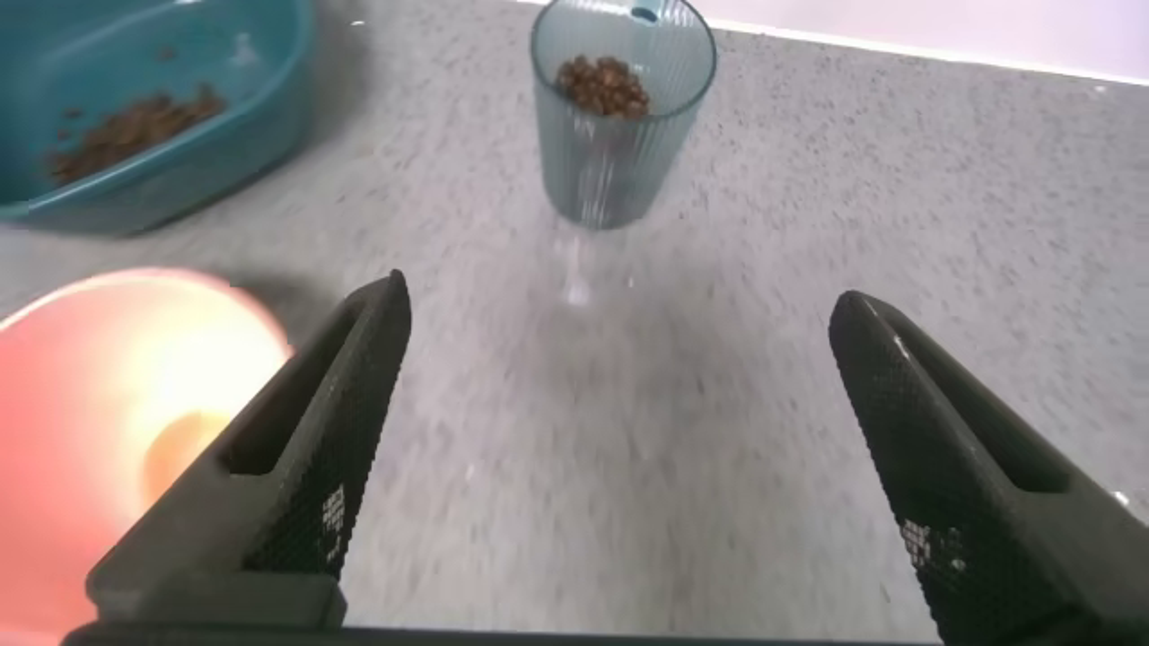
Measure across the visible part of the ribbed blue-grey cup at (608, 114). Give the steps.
Physical size ≈ 7.3 cm
Endpoints: (537, 114), (695, 114)
Size in the image = 695 - 537 = 158 px
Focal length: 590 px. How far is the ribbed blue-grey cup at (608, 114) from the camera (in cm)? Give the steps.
Depth = focal length * physical size / size in the image = 590 * 7.3 / 158 = 27.3 cm
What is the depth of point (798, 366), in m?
0.329
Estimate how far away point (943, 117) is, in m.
0.397
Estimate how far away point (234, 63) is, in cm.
37.7
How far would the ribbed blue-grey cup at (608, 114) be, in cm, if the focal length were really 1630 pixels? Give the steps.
Depth = focal length * physical size / size in the image = 1630 * 7.3 / 158 = 75.3 cm
